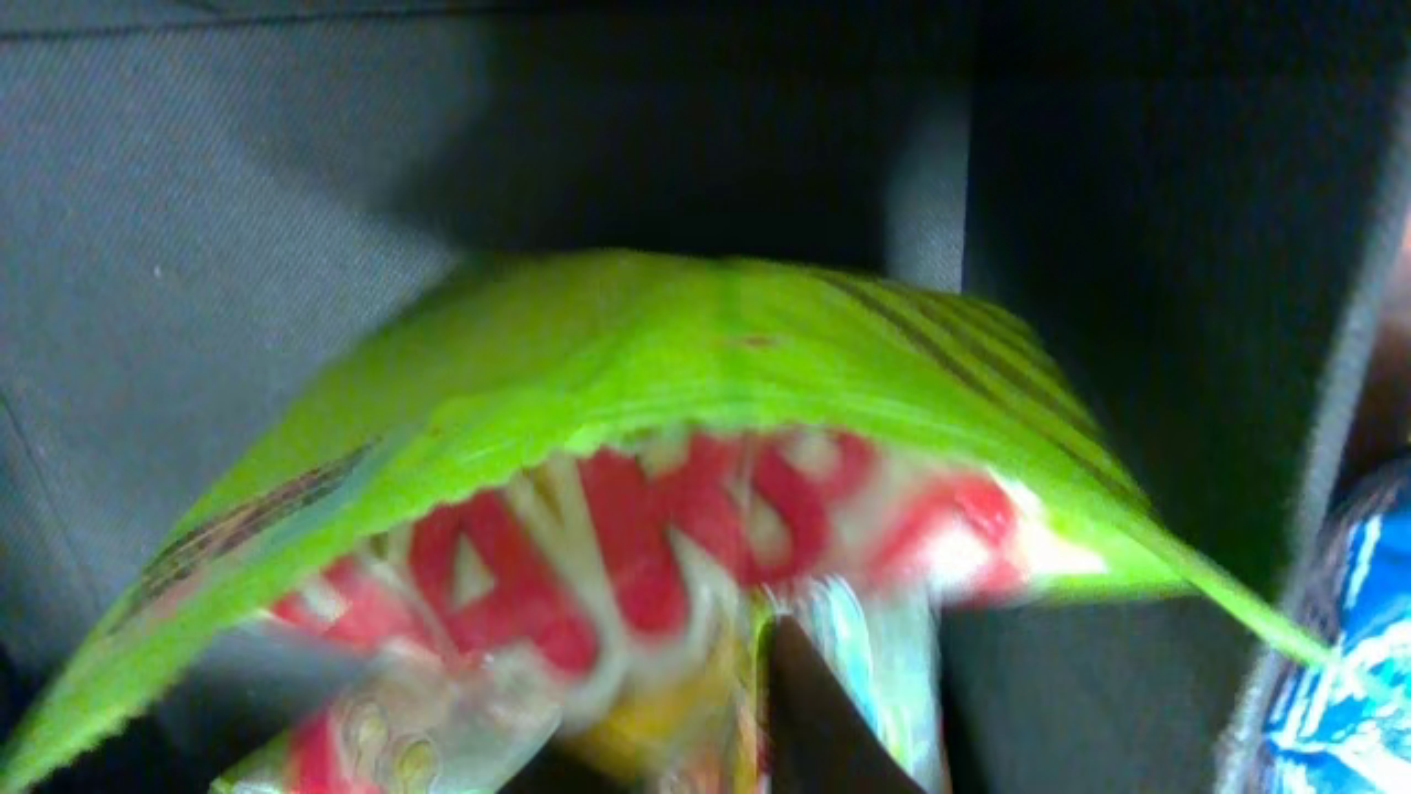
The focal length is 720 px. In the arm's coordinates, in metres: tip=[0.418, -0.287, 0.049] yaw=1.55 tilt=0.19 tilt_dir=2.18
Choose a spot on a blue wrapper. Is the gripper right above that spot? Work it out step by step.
Blue wrapper: pixel (1334, 748)
Where the gripper would land: (666, 481)
Offset right in the picture ≈ 0.145 m
Offset up in the picture ≈ -0.063 m
Picture right, in the arm's axes = (cos(yaw), sin(yaw)) = (cos(1.55), sin(1.55)) = (0.021, 1.000)
Picture up, in the arm's axes = (-sin(yaw), cos(yaw)) = (-1.000, 0.021)
Move = offset right × picture right + offset up × picture up = 0.145 × (0.021, 1.000) + (-0.063) × (-1.000, 0.021) = (0.066, 0.144) m
Target = tip + move = (0.418, -0.287) + (0.066, 0.144) = (0.484, -0.143) m
Distance to move = √(0.066² + 0.144²) = 0.158 m
Lined up (within 0.02 m)? 0.158 ≥ 0.02, so no
